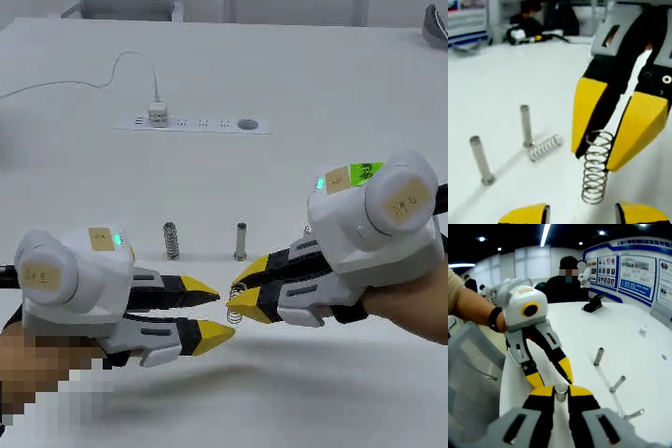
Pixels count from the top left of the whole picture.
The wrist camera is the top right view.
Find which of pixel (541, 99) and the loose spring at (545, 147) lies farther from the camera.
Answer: Pixel (541, 99).
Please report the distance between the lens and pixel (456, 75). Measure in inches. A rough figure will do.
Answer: Around 24 in.
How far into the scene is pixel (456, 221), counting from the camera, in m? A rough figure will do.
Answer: Around 0.15 m.
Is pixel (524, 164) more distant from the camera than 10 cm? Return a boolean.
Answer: True
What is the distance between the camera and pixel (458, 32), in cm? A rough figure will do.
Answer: Around 209 cm.
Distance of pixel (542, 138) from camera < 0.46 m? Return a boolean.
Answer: True
